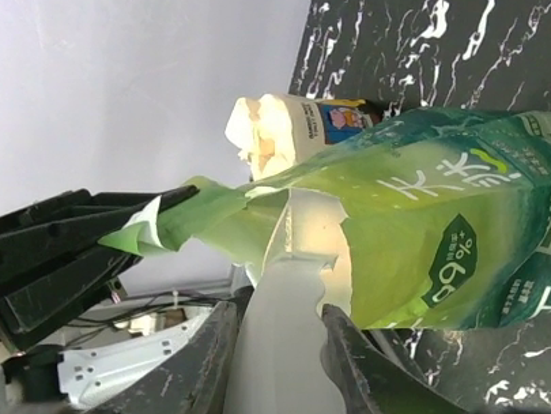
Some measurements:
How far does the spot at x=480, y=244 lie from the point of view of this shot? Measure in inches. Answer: 9.0 inches.
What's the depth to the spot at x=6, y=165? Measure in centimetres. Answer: 72.8 centimetres.
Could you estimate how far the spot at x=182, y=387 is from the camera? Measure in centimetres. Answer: 8.7 centimetres.
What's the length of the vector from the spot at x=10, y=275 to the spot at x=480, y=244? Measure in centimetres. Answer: 23.4 centimetres.
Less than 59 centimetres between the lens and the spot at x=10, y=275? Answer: Yes.
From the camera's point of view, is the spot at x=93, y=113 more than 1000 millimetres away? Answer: No.
